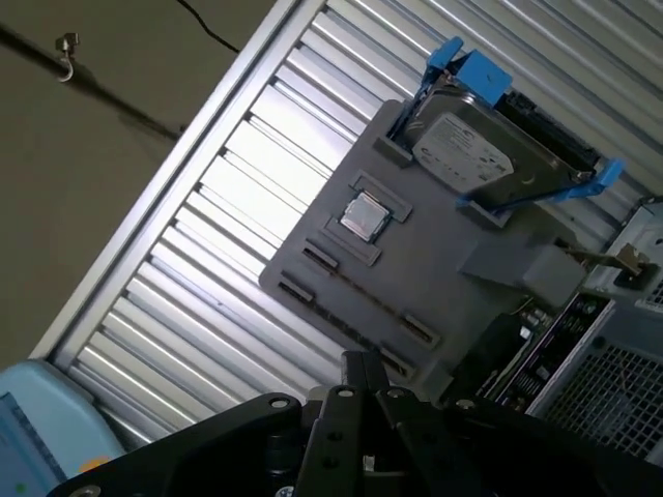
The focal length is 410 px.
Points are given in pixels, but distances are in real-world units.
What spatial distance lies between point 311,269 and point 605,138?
29.7 cm

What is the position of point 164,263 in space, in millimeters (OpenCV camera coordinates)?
(-154, 9, 375)

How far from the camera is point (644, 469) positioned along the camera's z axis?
3.17 inches

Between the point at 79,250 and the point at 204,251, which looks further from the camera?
the point at 79,250

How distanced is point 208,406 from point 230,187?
204 millimetres

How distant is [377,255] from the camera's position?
1.178 feet

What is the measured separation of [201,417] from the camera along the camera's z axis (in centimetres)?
38.0

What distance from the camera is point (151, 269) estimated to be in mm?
375

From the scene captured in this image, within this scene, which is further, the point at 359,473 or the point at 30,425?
the point at 30,425

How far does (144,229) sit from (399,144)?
0.24 m

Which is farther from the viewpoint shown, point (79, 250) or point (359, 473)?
point (79, 250)

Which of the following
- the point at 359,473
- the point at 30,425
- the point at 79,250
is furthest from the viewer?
the point at 79,250

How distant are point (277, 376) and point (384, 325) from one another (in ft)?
0.36

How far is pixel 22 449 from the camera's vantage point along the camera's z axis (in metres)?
0.35

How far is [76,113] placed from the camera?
3.627ft

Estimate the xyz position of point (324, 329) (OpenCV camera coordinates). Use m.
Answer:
(-0.007, 0.069, 0.369)

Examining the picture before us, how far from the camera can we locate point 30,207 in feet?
3.68

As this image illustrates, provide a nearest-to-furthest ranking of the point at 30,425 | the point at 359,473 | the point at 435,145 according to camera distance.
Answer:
1. the point at 359,473
2. the point at 435,145
3. the point at 30,425

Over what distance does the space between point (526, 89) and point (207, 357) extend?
1.258ft

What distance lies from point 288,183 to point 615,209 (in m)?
0.30

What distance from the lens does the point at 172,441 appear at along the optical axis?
0.301 ft

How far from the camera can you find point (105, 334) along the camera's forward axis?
378mm

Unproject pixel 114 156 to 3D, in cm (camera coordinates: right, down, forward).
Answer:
(-59.7, -26.5, 111.3)
